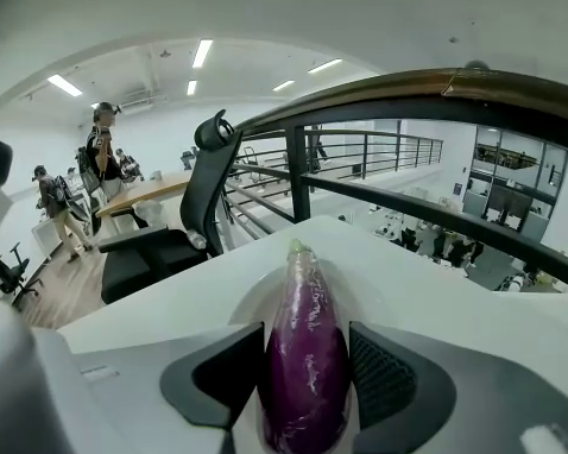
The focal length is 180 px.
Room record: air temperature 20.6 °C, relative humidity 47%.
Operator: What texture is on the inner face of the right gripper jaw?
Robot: A fine grid of ridges
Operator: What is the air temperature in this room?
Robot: 20.6 °C
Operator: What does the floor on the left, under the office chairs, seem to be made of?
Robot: Wood or wood-look planks
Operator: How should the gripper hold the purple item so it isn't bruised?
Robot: Gently, around its middle
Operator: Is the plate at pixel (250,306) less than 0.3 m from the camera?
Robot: Yes.
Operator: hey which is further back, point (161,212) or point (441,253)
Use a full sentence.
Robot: Measured from the camera, the farther of point (161,212) and point (441,253) is point (441,253).
